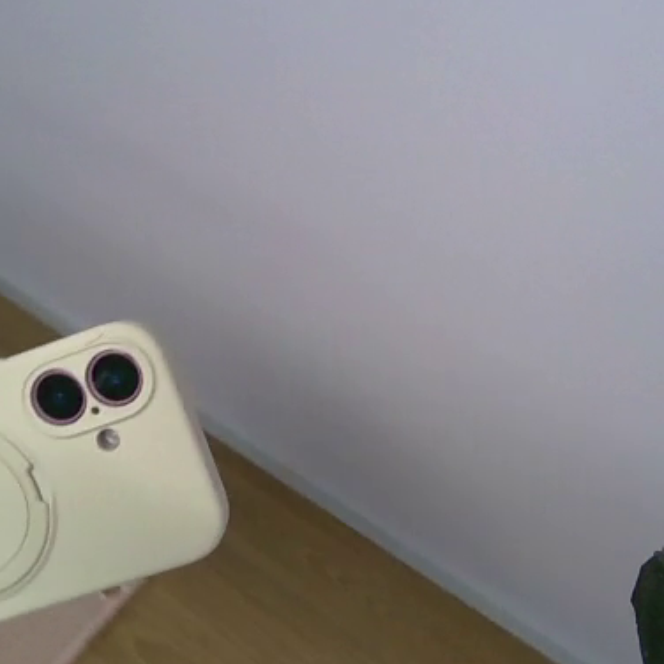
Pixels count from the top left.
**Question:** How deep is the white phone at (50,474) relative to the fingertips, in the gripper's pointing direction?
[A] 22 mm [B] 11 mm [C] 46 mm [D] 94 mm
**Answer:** D

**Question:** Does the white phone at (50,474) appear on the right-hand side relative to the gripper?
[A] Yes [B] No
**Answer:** B

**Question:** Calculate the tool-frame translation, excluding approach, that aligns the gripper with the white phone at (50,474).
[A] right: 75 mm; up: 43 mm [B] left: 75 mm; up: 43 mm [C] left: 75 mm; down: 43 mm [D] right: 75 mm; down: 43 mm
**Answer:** C

